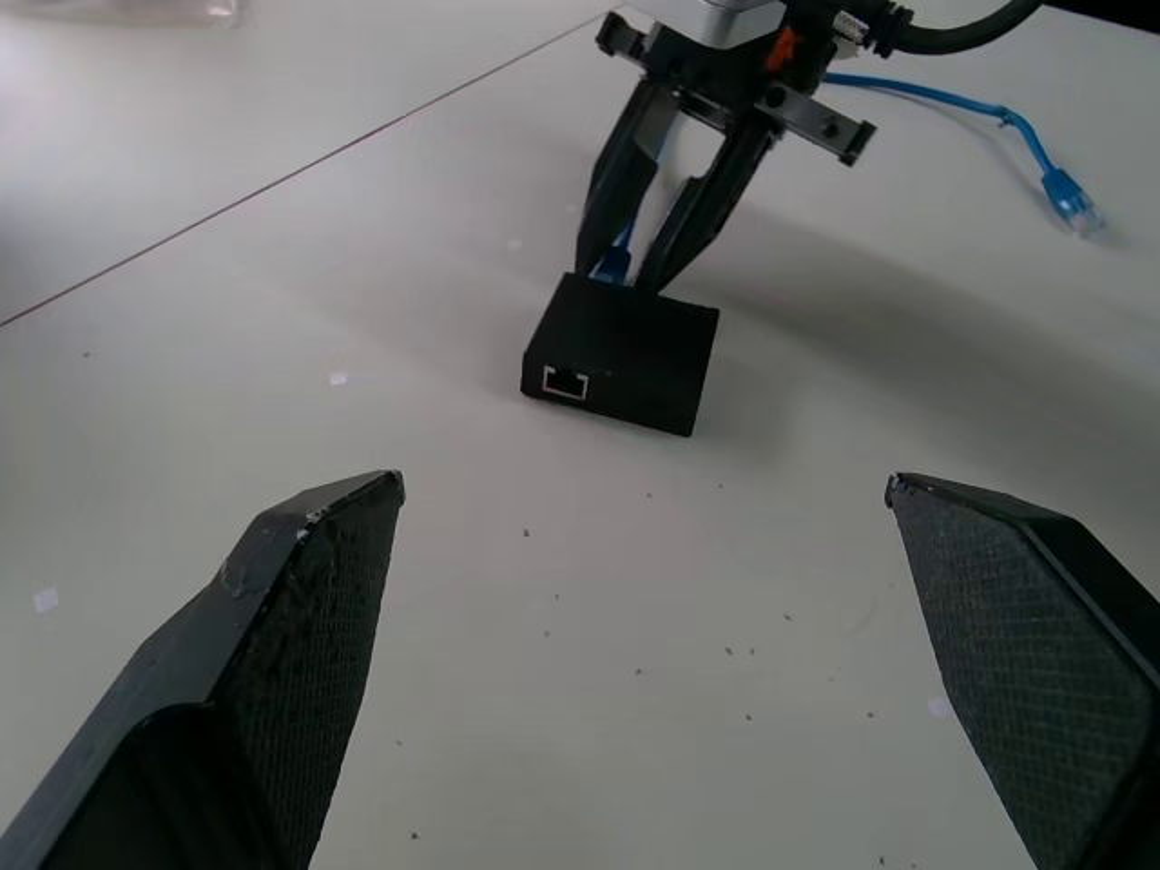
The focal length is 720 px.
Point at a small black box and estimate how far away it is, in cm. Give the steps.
Position in the image: (618, 352)
Endpoints: (538, 331), (706, 374)
Size in the image = √((706 - 538)² + (374 - 331)²) = 173 px
Real size ≈ 5.7 cm
Distance from the camera = focal length · real size / size in the image = 720 · 5.7 / 173 = 23.7 cm
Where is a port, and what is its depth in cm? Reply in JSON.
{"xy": [562, 381], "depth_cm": 23.1}
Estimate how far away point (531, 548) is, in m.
0.20
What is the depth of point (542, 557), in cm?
19.6
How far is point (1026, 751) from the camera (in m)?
0.07
